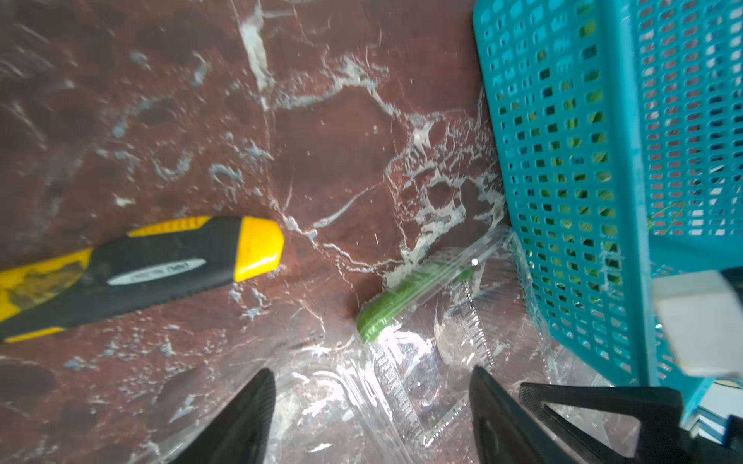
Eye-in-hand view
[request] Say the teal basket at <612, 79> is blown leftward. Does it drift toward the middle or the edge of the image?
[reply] The middle
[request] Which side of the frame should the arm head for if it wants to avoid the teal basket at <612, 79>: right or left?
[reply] Left
